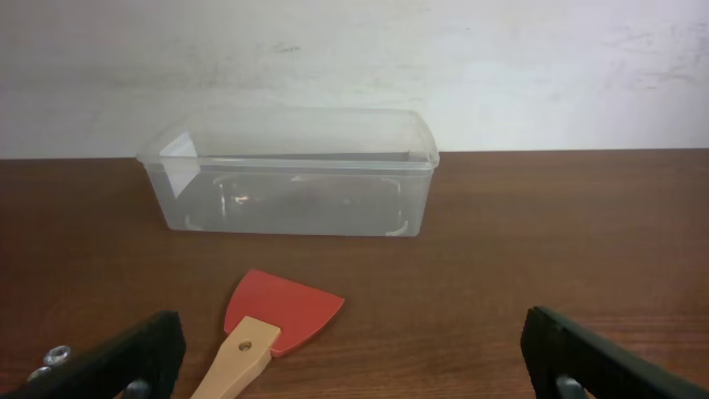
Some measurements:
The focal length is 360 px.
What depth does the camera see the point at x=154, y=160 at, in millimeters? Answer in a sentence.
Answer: Relative to the camera, the point at x=154, y=160 sits at a depth of 357 millimeters.
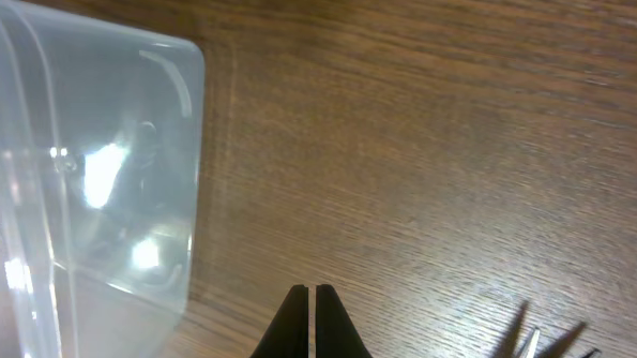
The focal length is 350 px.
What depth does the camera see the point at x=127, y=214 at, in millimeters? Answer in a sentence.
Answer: Relative to the camera, the point at x=127, y=214 sits at a depth of 199 millimeters.
